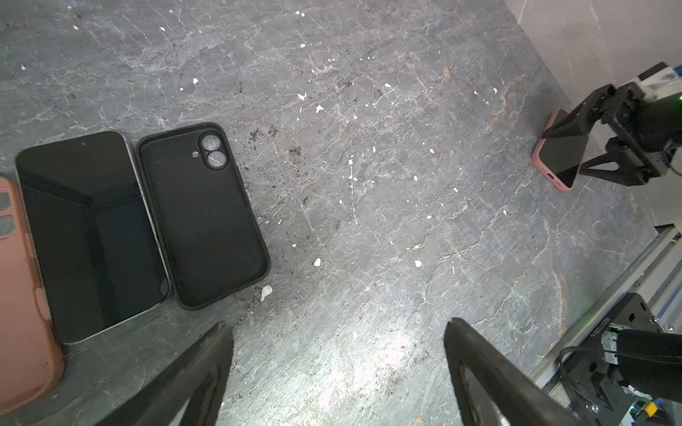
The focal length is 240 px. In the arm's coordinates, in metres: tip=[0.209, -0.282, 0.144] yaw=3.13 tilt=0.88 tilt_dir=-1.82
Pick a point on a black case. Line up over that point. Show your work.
Black case: at (203, 217)
Spot straight below the gripper: (296, 321)
Error right in the picture ≈ -0.090 m
Error up in the picture ≈ 0.082 m
Picture right, in the arm's axes = (cos(yaw), sin(yaw)) = (cos(3.13), sin(3.13)) = (-1.000, 0.012)
Picture up, in the arm's axes = (-sin(yaw), cos(yaw)) = (-0.012, -1.000)
Move = error right * picture right + error up * picture up = -0.090 * (-1.000, 0.012) + 0.082 * (-0.012, -1.000) = (0.089, -0.083) m
Goal = tip + move = (0.209, -0.282) + (0.089, -0.083) = (0.298, -0.365) m
Length of the move = sqrt(0.089^2 + (-0.083)^2) = 0.122 m
Already lined up (within 0.02 m)? 0.122 >= 0.02, so no
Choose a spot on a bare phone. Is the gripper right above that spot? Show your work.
Bare phone: at (92, 236)
Spot straight below the gripper: (296, 321)
Error right in the picture ≈ -0.163 m
Error up in the picture ≈ 0.060 m
Picture right, in the arm's axes = (cos(yaw), sin(yaw)) = (cos(3.13), sin(3.13)) = (-1.000, 0.012)
Picture up, in the arm's axes = (-sin(yaw), cos(yaw)) = (-0.012, -1.000)
Move = error right * picture right + error up * picture up = -0.163 * (-1.000, 0.012) + 0.060 * (-0.012, -1.000) = (0.162, -0.062) m
Goal = tip + move = (0.209, -0.282) + (0.162, -0.062) = (0.371, -0.344) m
Length of the move = sqrt(0.162^2 + (-0.062)^2) = 0.173 m
Lined up (within 0.02 m)? 0.173 >= 0.02, so no
